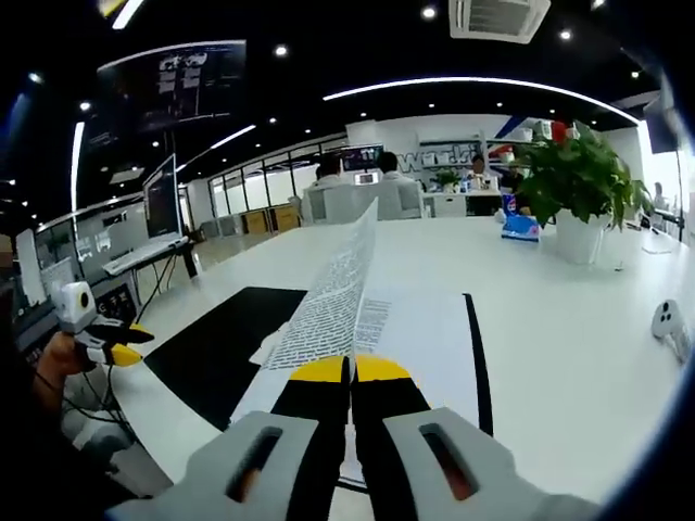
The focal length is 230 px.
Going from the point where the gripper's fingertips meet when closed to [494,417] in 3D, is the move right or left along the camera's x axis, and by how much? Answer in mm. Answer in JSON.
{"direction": "right", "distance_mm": 119}

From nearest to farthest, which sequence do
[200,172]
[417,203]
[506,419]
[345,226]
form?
[506,419] < [345,226] < [417,203] < [200,172]

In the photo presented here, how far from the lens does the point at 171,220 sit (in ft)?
1.663

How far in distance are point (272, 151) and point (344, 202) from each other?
490.5 centimetres

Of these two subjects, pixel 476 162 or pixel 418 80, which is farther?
pixel 476 162

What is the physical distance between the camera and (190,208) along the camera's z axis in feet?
16.088

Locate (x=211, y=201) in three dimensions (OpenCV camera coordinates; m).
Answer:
(-3.689, -1.497, 5.199)

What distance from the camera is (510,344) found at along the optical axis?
214 millimetres

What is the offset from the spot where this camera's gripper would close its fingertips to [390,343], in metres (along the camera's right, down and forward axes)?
(0.038, 0.048, 0.128)

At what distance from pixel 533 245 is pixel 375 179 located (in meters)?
2.855

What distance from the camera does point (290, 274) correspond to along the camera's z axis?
1.914ft

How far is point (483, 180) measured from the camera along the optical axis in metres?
2.692

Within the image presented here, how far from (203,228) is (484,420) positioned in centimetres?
652.7

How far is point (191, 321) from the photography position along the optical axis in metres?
0.377

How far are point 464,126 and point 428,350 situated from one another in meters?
5.425

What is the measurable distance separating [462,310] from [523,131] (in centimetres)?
556.8

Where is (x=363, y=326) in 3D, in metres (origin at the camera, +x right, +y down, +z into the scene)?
(0.020, 0.094, 0.299)

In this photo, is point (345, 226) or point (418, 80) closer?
point (345, 226)

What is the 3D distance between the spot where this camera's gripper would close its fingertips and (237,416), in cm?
17.3

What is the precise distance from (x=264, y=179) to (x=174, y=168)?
5475 millimetres

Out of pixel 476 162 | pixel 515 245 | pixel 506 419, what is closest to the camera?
pixel 506 419

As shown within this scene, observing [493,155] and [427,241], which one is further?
[493,155]

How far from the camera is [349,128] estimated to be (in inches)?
188.94

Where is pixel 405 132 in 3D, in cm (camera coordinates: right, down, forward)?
(128.0, -279.6, 448.2)

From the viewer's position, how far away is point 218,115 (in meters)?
0.561

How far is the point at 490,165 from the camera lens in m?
3.782

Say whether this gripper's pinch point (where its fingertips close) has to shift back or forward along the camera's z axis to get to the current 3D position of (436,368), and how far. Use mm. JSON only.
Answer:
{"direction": "forward", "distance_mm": 74}
